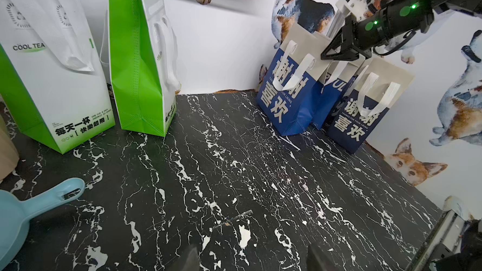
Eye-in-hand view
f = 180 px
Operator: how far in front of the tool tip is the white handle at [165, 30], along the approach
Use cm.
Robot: 32.7 centimetres
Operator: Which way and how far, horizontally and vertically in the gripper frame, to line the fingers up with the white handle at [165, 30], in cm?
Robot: 16.3 centimetres to the left, 12.3 centimetres up
